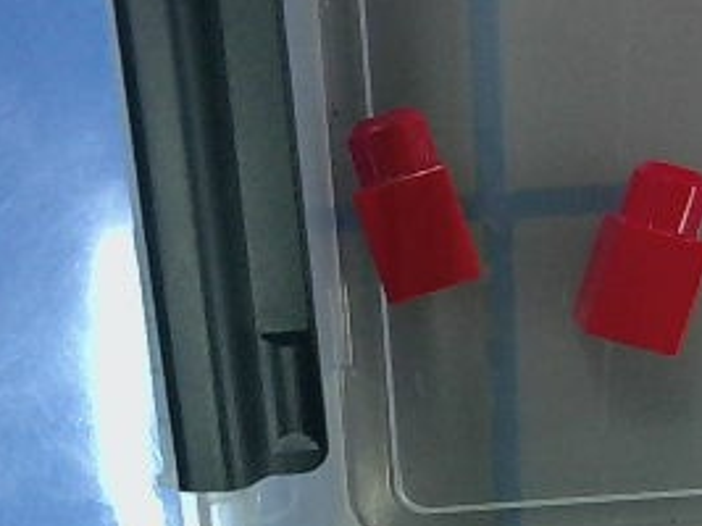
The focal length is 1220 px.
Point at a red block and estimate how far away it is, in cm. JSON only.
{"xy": [648, 266], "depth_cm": 37.8}
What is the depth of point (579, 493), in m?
0.435
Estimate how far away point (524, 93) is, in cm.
40.3
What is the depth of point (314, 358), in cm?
25.9
